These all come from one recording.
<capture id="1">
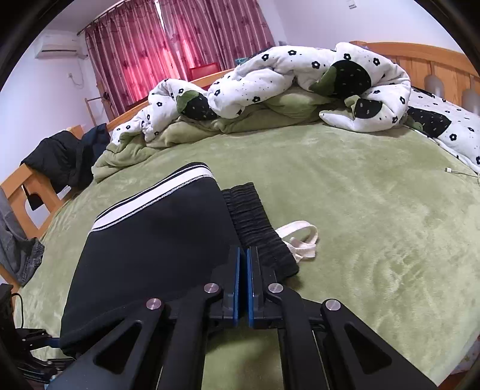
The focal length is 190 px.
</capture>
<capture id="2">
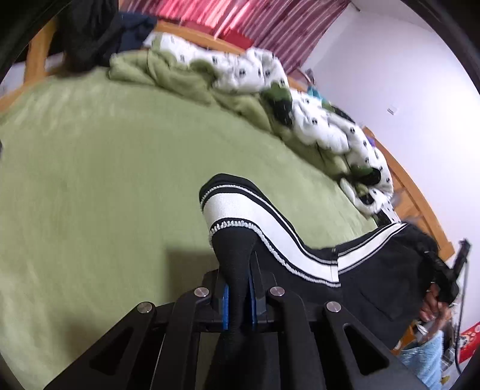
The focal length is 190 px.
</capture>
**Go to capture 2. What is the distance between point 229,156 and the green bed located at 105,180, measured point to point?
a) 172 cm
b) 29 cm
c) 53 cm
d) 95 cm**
b

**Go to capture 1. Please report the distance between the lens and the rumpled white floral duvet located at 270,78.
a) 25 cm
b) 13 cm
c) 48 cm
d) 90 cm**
c

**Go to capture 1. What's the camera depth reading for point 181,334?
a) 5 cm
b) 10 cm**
a

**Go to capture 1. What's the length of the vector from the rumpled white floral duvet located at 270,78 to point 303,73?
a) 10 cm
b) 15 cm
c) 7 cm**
a

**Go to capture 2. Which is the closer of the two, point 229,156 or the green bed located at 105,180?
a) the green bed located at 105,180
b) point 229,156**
a

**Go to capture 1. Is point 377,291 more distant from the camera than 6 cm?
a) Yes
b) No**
a

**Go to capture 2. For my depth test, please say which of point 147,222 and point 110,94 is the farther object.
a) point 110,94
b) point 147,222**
a

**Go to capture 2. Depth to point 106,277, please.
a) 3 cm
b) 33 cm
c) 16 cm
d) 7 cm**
c

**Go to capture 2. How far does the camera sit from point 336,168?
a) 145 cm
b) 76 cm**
b

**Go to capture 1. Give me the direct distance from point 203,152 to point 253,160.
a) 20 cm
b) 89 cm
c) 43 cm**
a

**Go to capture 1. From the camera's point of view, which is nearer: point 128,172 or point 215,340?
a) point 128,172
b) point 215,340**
b

